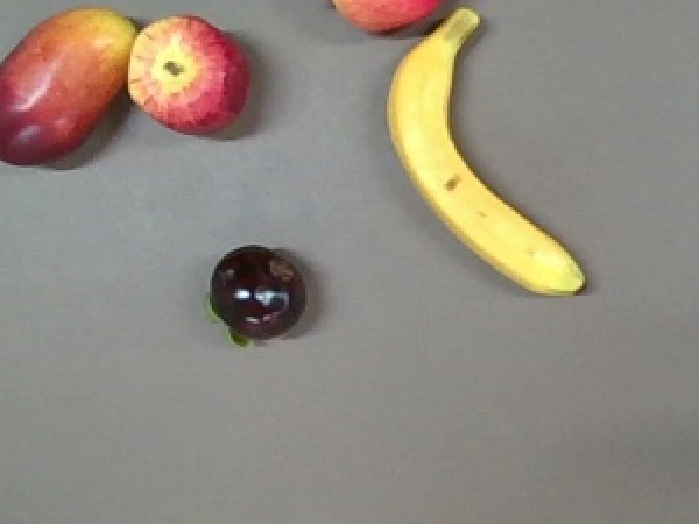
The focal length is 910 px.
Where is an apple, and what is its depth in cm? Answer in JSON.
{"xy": [187, 78], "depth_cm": 53.3}
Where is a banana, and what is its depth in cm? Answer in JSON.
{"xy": [450, 182], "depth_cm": 55.8}
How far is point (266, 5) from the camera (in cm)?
58.7
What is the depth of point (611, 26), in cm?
57.8
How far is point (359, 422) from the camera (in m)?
0.617
